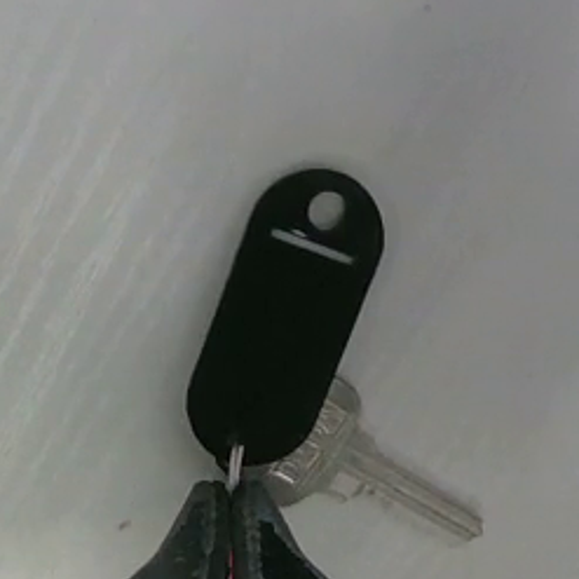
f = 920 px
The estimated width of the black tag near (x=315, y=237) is twenty-one millimetres.
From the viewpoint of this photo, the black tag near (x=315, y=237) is one hundred forty-three millimetres away.
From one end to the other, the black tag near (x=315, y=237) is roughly forty-six millimetres.
